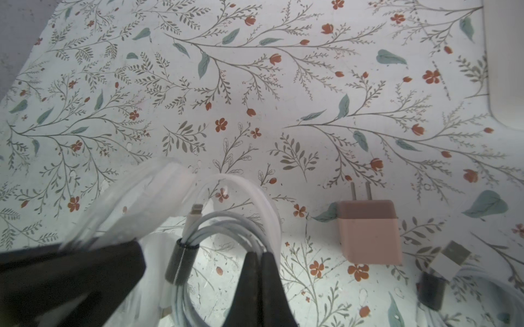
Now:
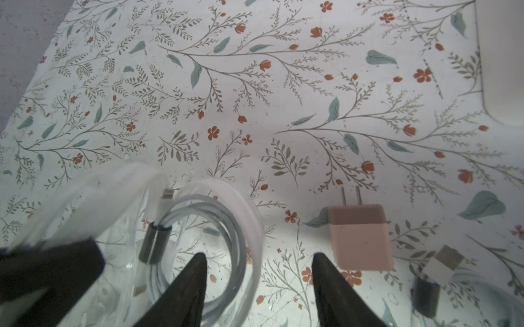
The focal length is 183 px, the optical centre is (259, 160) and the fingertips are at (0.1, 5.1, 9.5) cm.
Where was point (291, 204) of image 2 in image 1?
[299, 198]
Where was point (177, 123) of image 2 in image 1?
[183, 113]
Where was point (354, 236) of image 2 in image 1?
[364, 230]
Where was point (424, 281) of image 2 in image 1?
[431, 275]
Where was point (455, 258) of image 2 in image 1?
[462, 254]
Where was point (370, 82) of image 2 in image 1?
[380, 81]
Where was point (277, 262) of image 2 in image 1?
[285, 255]
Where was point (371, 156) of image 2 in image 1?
[380, 153]
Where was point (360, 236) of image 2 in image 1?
[370, 230]
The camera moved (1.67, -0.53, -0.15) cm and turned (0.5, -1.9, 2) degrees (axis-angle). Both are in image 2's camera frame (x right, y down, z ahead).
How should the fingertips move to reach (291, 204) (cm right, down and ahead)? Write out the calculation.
Same point in image 1: (299, 198)
Lens distortion: small
Corrected for the turn = (299, 198) rotated by (-0.5, 1.9, -2) degrees = (307, 198)
Disparity in x = 307 - 291 = 16 px
Pixels from centre = 307 - 259 = 48 px
Depth = (focal length * move right - pixels from centre * move ahead) / disparity = (183 * 1.67 - 48 * (-0.15)) / 16 = (305.61 - (-7.2)) / 16 = 312.81 / 16 = 19.6 cm
Right of the camera: about 3.4 cm
Down from the camera: about 4.4 cm
From the fingertips = (right, down, depth) - fingertips = (3.4, 4.4, 19.6) - (0.1, 5.1, 9.5) = (3.3, -0.7, 10.1) cm
Between the fingers? no
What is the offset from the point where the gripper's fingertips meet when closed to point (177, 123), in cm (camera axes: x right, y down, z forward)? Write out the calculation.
Same point in image 1: (183, 113)
Lens distortion: small
Corrected for the turn = (183, 113) rotated by (-0.5, 1.9, -2) degrees = (189, 118)
Disparity in x = 189 - 177 = 12 px
Pixels from centre = 189 - 259 = -70 px
Depth = (focal length * move right - pixels from centre * move ahead) / disparity = (183 * 1.67 - (-70) * (-0.15)) / 12 = (305.61 - 10.5) / 12 = 295.11 / 12 = 24.6 cm
Right of the camera: about -11.1 cm
Down from the camera: about -4.7 cm
From the fingertips = (right, down, depth) - fingertips = (-11.1, -4.7, 24.6) - (0.1, 5.1, 9.5) = (-11.2, -9.8, 15.1) cm
Between the fingers? no
